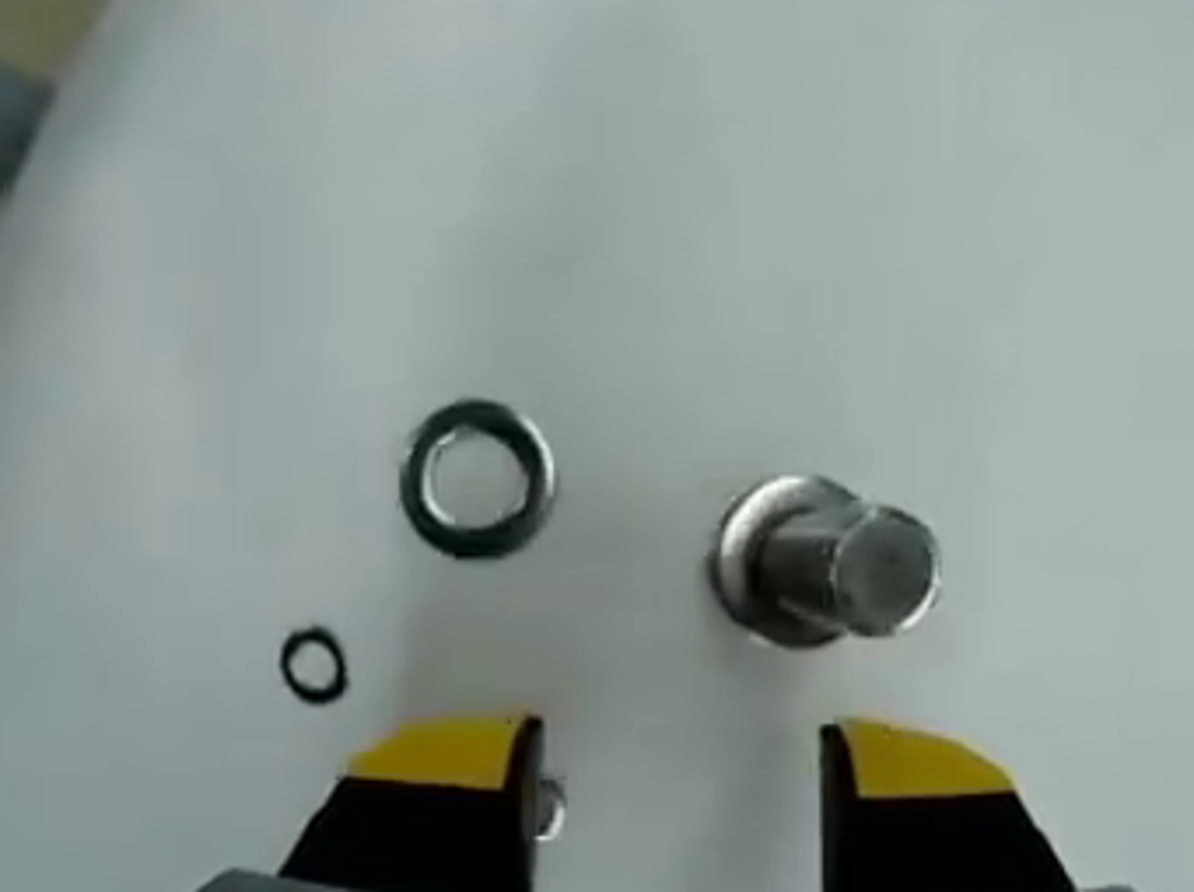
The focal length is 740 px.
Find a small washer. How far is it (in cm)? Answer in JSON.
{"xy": [488, 421], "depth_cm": 16.3}
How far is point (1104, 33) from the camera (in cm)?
19.3
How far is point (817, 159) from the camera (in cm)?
17.8
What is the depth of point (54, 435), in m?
0.159
